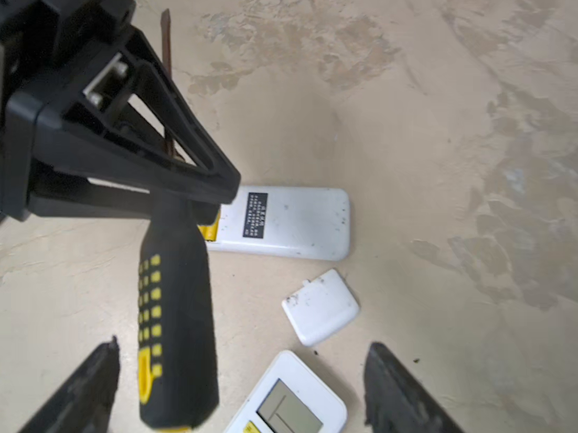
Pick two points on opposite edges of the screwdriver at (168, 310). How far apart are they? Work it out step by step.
Actual size: about 2.6 cm
Endpoints: (138, 312), (211, 308)
Size in the image = sqrt((211 - 138)^2 + (312 - 308)^2) = 73 px
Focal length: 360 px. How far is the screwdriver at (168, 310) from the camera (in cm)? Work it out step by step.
Depth = focal length * actual size / size in the image = 360 * 2.6 / 73 = 12.8 cm
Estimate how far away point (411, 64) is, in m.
0.341
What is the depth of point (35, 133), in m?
0.115
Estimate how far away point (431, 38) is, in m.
0.349
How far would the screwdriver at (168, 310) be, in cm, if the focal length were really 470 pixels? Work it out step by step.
Depth = focal length * actual size / size in the image = 470 * 2.6 / 73 = 16.7 cm
